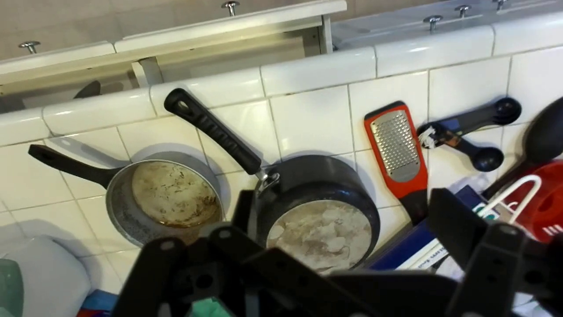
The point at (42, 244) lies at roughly 52.9 centimeters from the camera.
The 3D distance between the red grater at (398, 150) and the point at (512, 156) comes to 18.4 centimeters.
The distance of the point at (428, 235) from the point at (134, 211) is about 46.2 centimeters.
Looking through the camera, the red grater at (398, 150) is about 47.8 centimeters away.
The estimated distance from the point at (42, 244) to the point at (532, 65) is 78.6 centimeters.
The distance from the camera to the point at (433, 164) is 49.9 centimeters.
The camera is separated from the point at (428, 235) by 50.5 centimeters.
